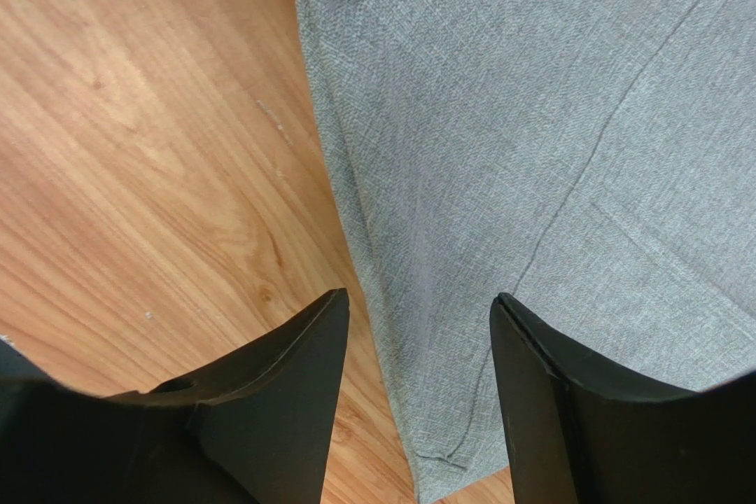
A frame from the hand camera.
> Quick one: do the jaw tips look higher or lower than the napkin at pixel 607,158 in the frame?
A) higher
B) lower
B) lower
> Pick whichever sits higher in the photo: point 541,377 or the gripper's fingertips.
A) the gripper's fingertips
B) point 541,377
A) the gripper's fingertips
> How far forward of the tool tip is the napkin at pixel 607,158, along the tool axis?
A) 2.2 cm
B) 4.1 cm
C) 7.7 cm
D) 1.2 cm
C) 7.7 cm
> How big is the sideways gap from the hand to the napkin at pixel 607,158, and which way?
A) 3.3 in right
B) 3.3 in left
A) 3.3 in right
